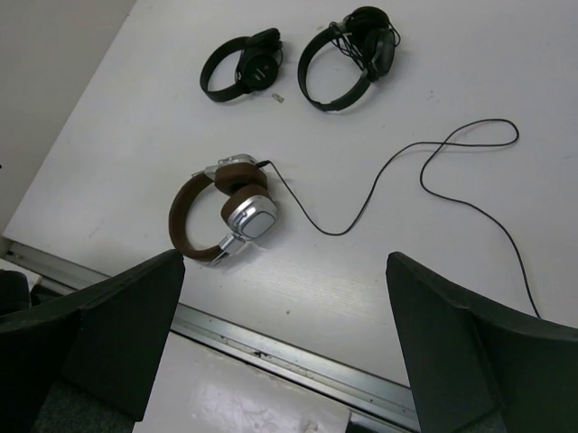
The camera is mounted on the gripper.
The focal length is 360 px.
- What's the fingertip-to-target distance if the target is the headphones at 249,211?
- 341 mm
